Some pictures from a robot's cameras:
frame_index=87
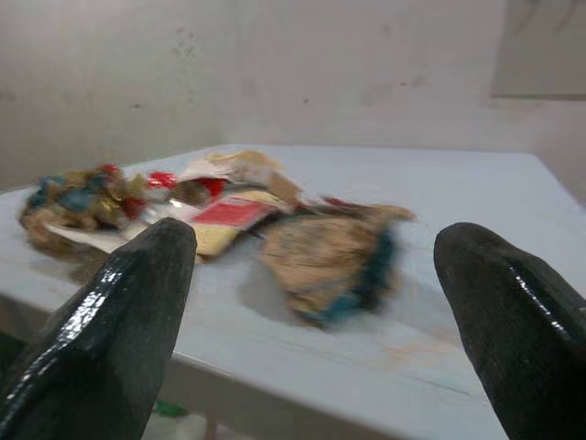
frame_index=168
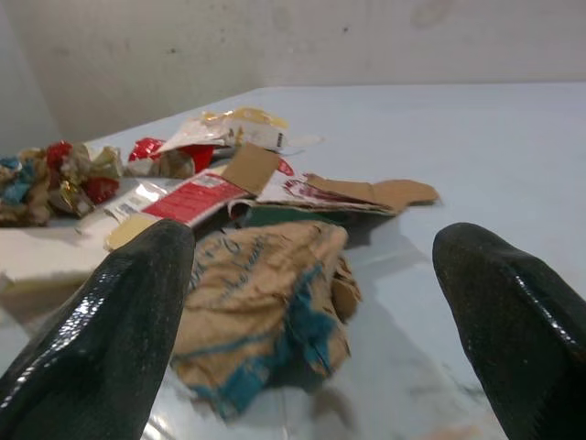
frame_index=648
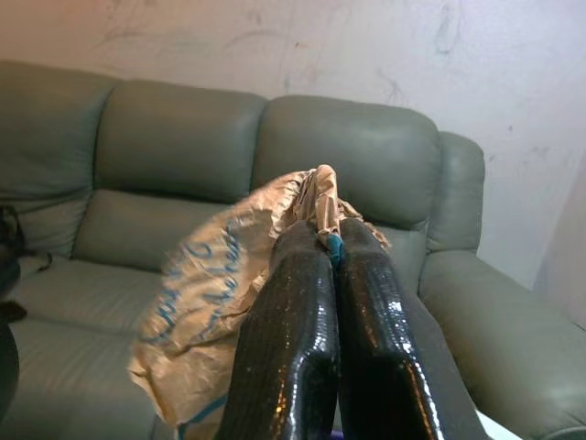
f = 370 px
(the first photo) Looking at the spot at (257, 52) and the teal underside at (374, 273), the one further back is the spot at (257, 52).
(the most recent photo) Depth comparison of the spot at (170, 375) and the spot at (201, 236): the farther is the spot at (201, 236).
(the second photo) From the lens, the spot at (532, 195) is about 30.4 centimeters away.
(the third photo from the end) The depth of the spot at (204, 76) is 104.9 centimeters.
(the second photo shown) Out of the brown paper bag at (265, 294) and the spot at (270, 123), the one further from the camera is the spot at (270, 123).
